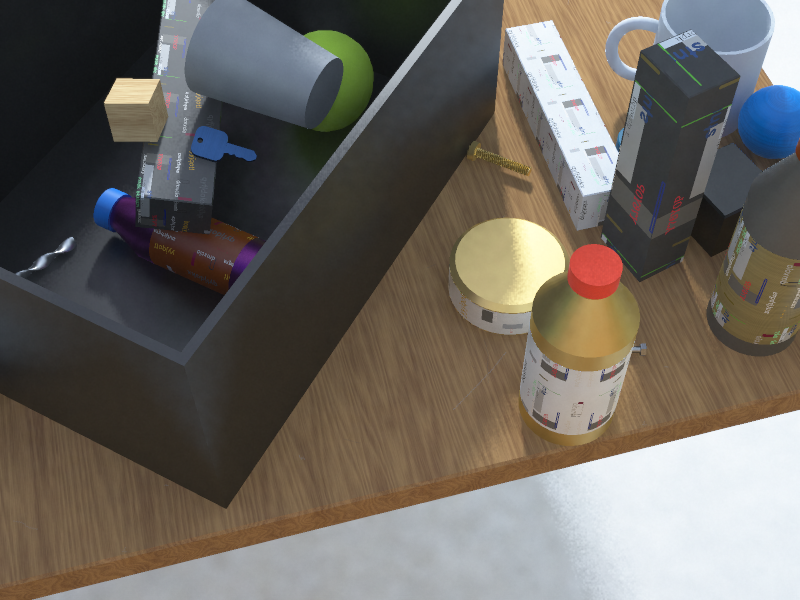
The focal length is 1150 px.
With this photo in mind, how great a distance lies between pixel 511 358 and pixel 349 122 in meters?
0.24

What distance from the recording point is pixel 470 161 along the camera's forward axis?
91.0 centimetres

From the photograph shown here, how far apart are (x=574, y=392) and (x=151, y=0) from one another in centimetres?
50.8

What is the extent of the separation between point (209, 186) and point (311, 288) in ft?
0.39

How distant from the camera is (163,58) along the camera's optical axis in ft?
2.72

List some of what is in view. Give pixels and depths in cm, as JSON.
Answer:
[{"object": "ball", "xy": [771, 121], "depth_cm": 86.8}]

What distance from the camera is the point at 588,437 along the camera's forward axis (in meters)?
0.76

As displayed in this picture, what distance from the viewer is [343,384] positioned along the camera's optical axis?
2.592 feet

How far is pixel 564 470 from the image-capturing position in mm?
1699

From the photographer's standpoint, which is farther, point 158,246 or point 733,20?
point 733,20

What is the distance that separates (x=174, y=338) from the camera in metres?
0.81

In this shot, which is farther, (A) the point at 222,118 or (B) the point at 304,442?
(A) the point at 222,118

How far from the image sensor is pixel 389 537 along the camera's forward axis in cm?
163.8

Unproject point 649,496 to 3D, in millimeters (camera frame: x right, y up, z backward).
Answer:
(363, -286, -1673)

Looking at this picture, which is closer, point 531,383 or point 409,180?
point 531,383

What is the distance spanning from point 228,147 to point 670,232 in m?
0.31

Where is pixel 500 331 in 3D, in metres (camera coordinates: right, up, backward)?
(0.070, -0.022, -0.805)

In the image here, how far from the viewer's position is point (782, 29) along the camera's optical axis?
2259mm
